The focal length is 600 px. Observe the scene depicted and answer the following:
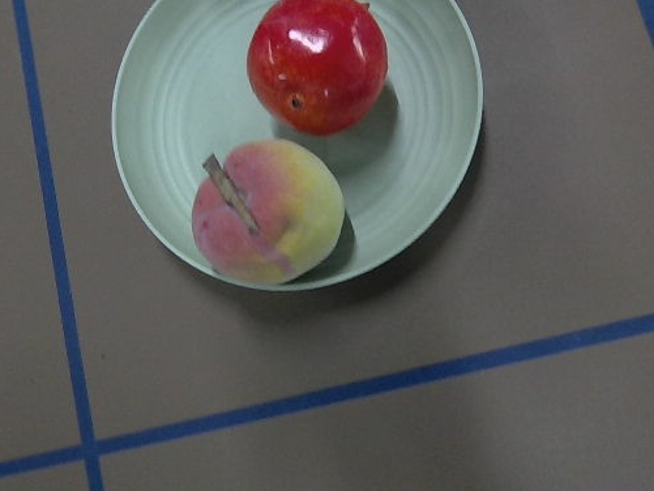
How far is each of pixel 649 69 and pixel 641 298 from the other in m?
0.134

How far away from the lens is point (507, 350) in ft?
1.148

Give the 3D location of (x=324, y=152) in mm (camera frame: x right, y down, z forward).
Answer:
(-2, -59, 377)

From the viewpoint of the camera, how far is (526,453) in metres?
0.343

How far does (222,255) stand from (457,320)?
0.145 meters

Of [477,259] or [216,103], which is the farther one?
[216,103]

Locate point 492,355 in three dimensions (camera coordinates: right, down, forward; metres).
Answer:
(0.097, 0.064, 0.351)

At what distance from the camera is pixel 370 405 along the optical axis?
362 mm

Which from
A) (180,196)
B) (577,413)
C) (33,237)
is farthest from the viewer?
(33,237)

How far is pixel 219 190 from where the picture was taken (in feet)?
0.995

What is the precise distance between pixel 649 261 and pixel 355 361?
17.9 centimetres

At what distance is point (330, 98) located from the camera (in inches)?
12.37

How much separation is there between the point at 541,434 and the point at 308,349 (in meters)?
0.143

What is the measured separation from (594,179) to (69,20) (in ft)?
1.217

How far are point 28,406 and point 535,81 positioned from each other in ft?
1.273

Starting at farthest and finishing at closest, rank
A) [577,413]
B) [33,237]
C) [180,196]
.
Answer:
[33,237] → [180,196] → [577,413]

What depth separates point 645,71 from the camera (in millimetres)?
348

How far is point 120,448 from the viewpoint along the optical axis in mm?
390

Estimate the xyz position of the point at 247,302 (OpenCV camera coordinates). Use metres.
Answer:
(-0.050, 0.036, 0.383)

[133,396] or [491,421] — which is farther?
[133,396]

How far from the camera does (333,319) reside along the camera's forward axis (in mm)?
371

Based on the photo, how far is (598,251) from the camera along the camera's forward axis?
0.345 m

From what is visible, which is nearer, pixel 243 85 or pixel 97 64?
pixel 243 85
